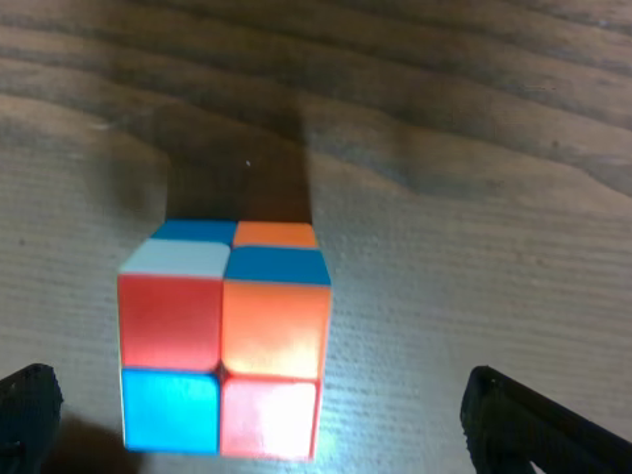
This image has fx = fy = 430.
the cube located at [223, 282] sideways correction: 0.6 centimetres left.
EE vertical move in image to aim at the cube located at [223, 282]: Up.
